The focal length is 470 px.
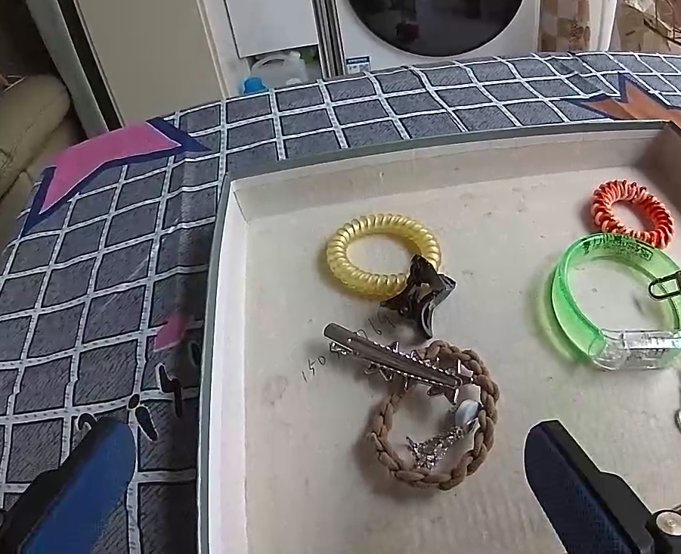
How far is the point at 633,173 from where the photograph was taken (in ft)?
0.854

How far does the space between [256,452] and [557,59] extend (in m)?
0.429

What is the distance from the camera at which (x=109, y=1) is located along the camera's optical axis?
74.0cm

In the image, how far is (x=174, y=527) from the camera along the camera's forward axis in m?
0.154

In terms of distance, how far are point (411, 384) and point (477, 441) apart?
3.6 centimetres

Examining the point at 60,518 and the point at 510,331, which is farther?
the point at 510,331

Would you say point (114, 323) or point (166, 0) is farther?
point (166, 0)

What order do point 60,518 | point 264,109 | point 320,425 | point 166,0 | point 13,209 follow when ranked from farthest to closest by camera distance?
point 166,0, point 13,209, point 264,109, point 320,425, point 60,518

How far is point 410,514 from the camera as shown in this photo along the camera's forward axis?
14.9 cm

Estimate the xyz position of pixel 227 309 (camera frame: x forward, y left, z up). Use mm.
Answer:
(203, 50, -14)

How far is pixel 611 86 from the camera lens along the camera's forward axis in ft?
1.143

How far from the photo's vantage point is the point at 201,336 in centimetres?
21.8

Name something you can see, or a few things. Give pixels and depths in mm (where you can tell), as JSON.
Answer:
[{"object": "yellow coil tie", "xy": [383, 255]}, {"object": "metal clip", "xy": [391, 357], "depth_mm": 181}]

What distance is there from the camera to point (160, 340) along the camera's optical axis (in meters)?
0.217

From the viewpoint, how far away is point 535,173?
0.263 metres

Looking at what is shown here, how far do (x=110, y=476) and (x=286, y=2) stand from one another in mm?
1254

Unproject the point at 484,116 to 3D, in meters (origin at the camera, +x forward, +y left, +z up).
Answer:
(0.323, -0.107, 0.120)

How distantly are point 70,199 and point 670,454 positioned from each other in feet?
1.371
